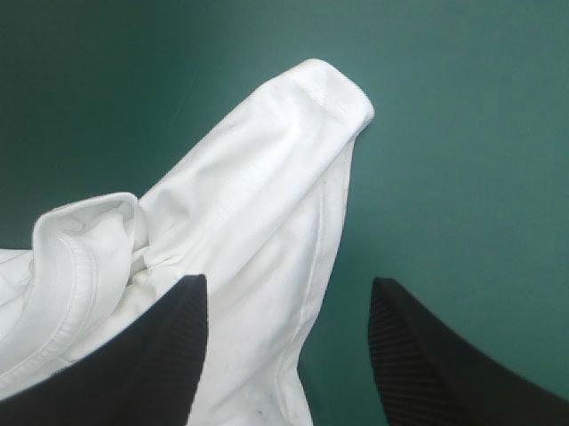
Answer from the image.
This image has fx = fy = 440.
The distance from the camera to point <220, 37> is 0.28 meters.
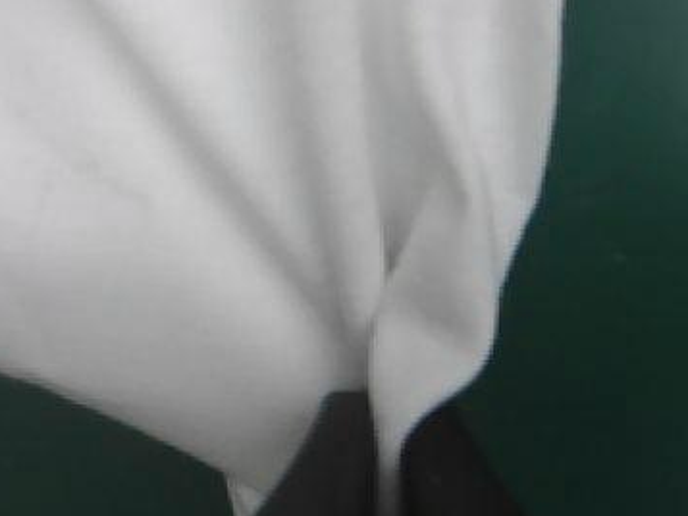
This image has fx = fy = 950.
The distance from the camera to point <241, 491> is 0.15 meters.
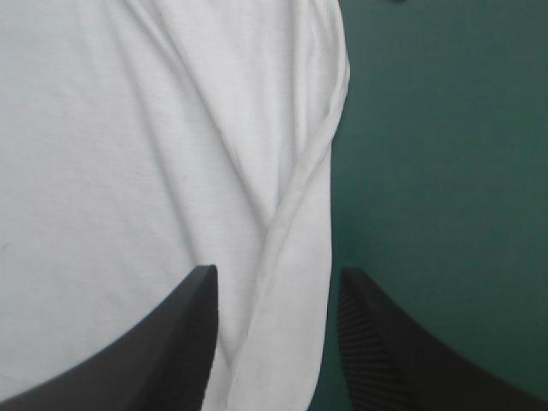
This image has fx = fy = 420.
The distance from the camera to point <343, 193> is 0.31 meters.
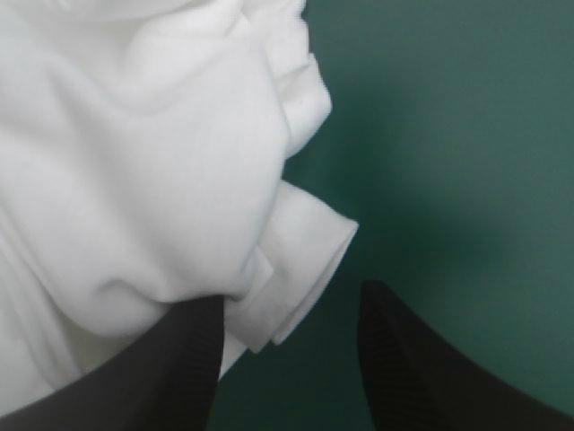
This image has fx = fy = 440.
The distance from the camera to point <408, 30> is 0.13 meters.
